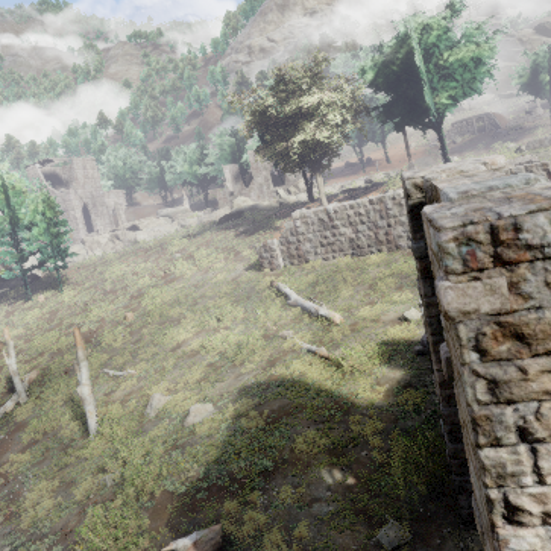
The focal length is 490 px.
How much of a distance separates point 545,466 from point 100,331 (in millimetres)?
26063

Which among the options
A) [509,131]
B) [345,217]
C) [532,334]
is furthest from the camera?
[509,131]

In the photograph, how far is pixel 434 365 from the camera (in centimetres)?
857

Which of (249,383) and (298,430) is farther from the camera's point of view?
(249,383)

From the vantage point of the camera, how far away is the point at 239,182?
67667 millimetres

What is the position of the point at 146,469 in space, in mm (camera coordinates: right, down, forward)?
(-3062, 4535, 11788)

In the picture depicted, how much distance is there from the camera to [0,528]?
44.1 feet

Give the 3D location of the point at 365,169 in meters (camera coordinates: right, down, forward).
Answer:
(12.42, -15.03, 67.14)

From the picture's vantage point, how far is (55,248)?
37.4 meters

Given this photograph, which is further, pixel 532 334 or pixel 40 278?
pixel 40 278

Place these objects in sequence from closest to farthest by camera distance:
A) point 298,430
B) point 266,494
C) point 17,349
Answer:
point 266,494 < point 298,430 < point 17,349

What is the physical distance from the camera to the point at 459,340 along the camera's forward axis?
3.52 metres

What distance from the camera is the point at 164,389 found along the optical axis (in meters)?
18.4

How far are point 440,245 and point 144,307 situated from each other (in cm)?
2653

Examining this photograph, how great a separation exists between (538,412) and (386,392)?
407 inches

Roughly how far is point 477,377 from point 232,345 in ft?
56.1

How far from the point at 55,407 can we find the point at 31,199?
21.3 m

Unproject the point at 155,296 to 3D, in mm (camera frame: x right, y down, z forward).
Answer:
(-7136, 1168, 28816)

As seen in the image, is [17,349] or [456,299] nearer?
[456,299]

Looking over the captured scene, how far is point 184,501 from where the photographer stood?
1108 cm

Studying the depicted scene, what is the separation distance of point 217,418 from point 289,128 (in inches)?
1001

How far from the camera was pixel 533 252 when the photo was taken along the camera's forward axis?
325 centimetres

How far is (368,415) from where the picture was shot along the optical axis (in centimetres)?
1277
